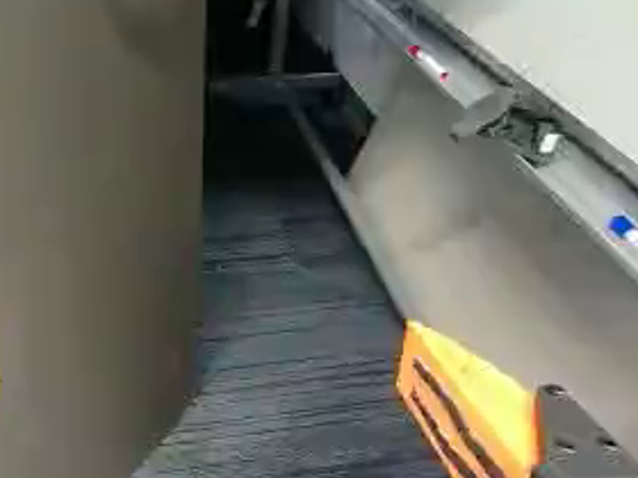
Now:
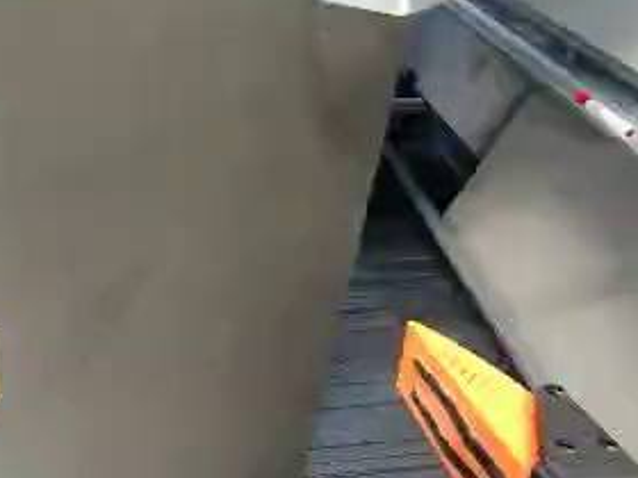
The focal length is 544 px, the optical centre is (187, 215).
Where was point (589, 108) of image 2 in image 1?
[418, 58]
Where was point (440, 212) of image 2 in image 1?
[343, 173]
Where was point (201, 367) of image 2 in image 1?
[47, 235]
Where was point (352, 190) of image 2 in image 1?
[182, 107]
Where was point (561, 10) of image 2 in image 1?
out of view
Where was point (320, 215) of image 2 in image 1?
[148, 122]
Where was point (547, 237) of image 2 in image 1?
[420, 183]
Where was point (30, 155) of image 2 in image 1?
out of view
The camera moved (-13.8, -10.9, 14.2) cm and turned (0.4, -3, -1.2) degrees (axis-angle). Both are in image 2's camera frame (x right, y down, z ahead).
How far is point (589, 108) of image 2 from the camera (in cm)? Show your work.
Same point in image 1: (418, 58)
Lens distortion: small
Without the rotation = (418, 58) rotated by (-0.4, 3, 1.2) degrees = (455, 64)
Shift in x = 455 - 589 = -134 px
Pixels from centre = 455 - 187 = 268 px
Depth = (focal length × move right - pixels from centre × move ahead) / shift = (544 × (-13.8) - 268 × 14.2) / (-134) = (-7507.2 - 3805.6) / (-134) = -11312.8 / (-134) = 84.4 cm
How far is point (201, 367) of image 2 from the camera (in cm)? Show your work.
Same point in image 1: (47, 235)
Lens distortion: small
Without the rotation = (47, 235) rotated by (-0.4, 3, 1.2) degrees = (77, 236)
Shift in y = 236 - 367 = -131 px
Pixels from centre = 236 - 215 = 21 px
Depth = (focal length × move down - pixels from centre × move ahead) / shift = (544 × (-10.9) - 21 × 14.2) / (-131) = (-5929.6 - 298.2) / (-131) = -6227.8 / (-131) = 47.5 cm
